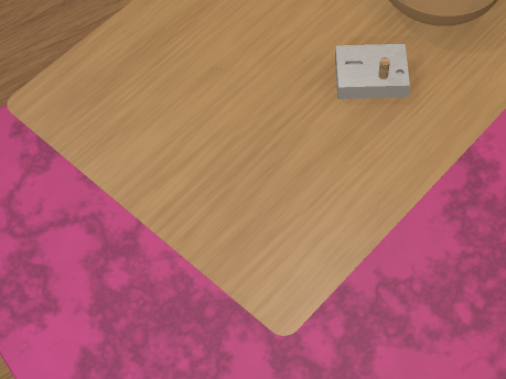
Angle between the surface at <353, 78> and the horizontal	0°
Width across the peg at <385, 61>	0.4 in
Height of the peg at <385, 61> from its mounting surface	1.0 in
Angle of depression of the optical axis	60°
